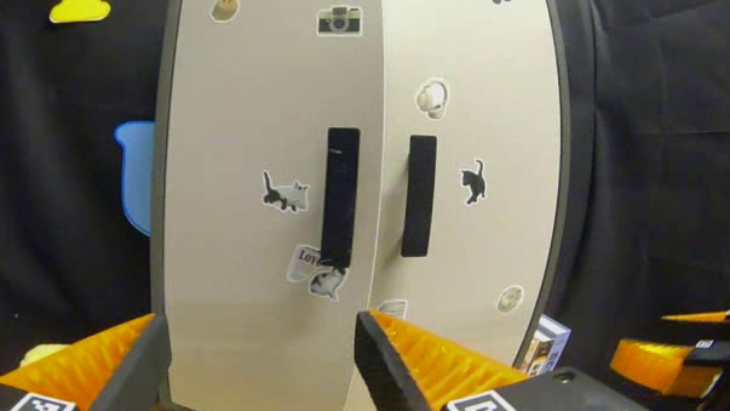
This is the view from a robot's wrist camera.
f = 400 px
I'd like the distance from the camera to point column 217, row 11.
=> roughly 13.7 inches
whether the shoe cabinet at column 455, row 0 is farther from the viewer than point column 552, row 243
=> no
What distance separates point column 457, row 198 from the camera?
=> roughly 16.9 inches
